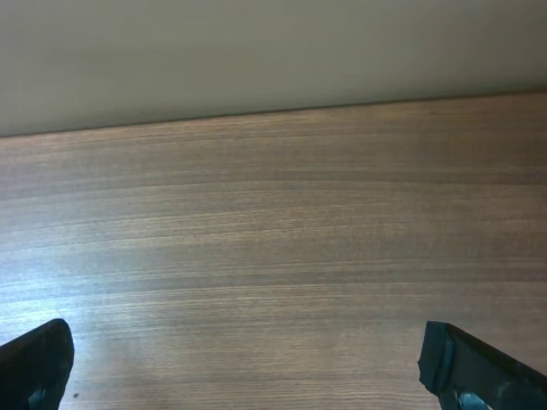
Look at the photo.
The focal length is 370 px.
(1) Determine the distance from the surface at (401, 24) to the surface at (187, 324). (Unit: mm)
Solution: Approx. 406 millimetres
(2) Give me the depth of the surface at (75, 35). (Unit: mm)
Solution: Approx. 379 millimetres
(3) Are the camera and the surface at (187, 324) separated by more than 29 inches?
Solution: No
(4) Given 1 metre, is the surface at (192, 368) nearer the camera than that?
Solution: Yes
